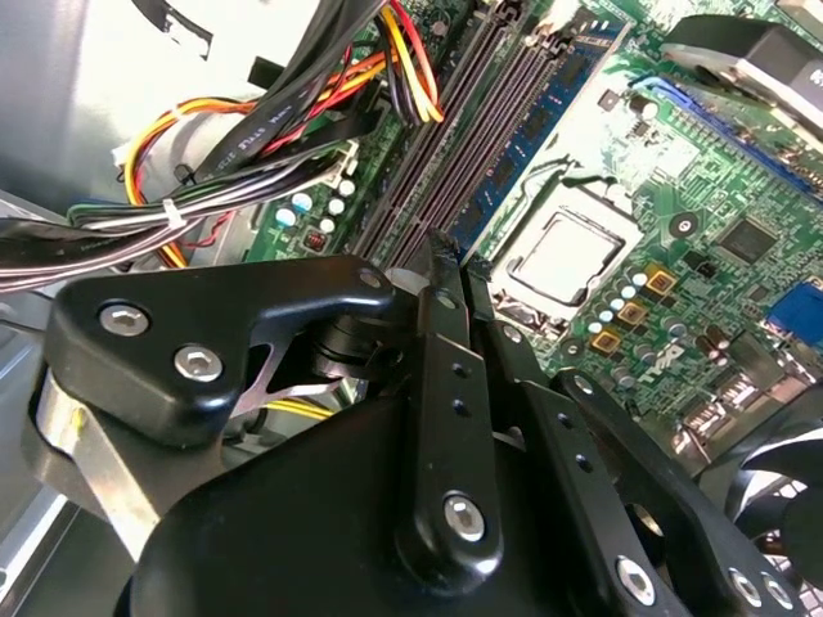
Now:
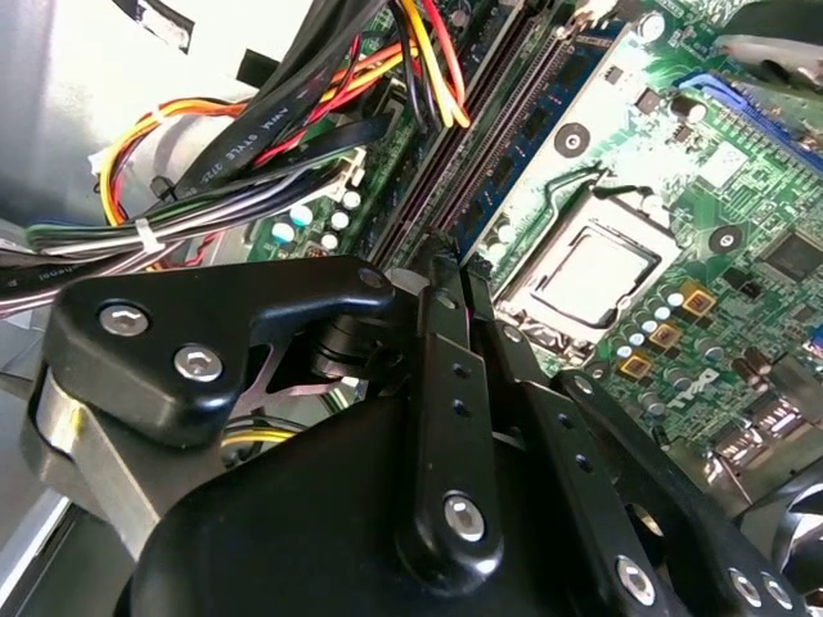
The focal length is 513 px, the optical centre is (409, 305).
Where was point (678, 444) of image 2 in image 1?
[649, 417]
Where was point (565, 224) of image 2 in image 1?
[538, 210]
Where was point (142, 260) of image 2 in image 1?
[166, 235]
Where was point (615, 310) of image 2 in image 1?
[585, 289]
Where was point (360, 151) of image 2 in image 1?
[353, 143]
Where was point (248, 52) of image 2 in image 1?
[258, 58]
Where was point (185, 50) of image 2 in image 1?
[205, 57]
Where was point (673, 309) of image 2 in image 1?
[638, 288]
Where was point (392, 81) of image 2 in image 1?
[382, 83]
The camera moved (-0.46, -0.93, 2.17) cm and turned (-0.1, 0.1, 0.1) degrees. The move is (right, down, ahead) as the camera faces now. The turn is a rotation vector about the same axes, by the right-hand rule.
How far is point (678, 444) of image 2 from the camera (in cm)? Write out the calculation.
In image 1: (649, 417)
Lens distortion: small
Corrected for the turn = (649, 417) rotated by (0.1, -0.1, -0.1) degrees = (648, 416)
Shift in x = 648 - 678 = -30 px
Pixels from centre = 648 - 409 = 239 px
Depth = (focal length · move right - pixels from centre · move ahead) / shift = (513 · (-0.46) - 239 · 2.17) / (-30) = (-235.98 - 518.63) / (-30) = -754.61 / (-30) = 25.2 cm
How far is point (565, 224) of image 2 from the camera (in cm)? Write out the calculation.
In image 1: (538, 210)
Lens distortion: small
Corrected for the turn = (538, 210) rotated by (0.1, -0.1, -0.1) degrees = (537, 209)
Shift in x = 537 - 565 = -28 px
Pixels from centre = 537 - 409 = 128 px
Depth = (focal length · move right - pixels from centre · move ahead) / shift = (513 · (-0.46) - 128 · 2.17) / (-28) = (-235.98 - 277.76) / (-28) = -513.74 / (-28) = 18.3 cm
